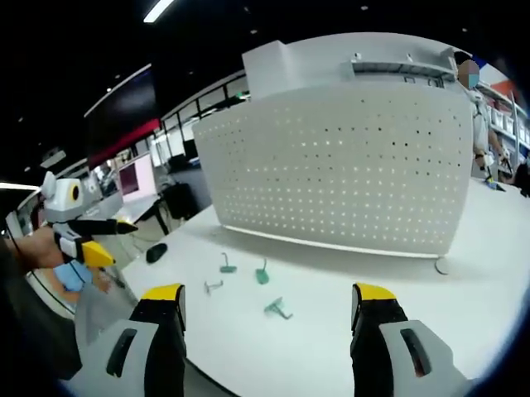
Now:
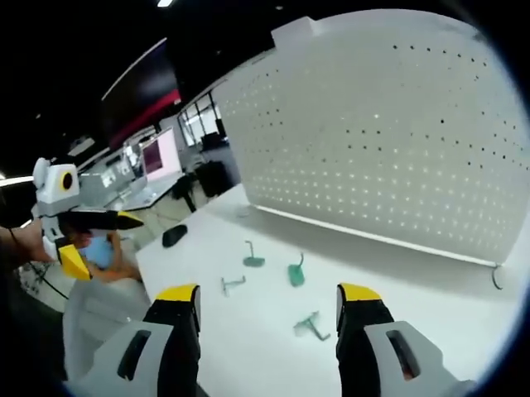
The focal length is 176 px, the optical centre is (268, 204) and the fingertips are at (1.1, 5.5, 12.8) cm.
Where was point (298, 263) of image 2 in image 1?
[262, 266]
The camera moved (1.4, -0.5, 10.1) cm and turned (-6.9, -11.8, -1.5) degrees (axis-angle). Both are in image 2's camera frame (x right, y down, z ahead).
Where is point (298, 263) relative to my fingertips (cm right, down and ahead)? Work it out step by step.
In image 1: (262, 266)
Lens distortion: too large to triangulate
Depth ≈ 30.9 cm
Right of the camera ≈ 5.6 cm
Down from the camera ≈ 10.8 cm
Offset = (right, down, depth) - fingertips = (5.6, 10.8, 30.9) - (1.1, 5.5, 12.8) = (4.5, 5.3, 18.1) cm
Between the fingers? no
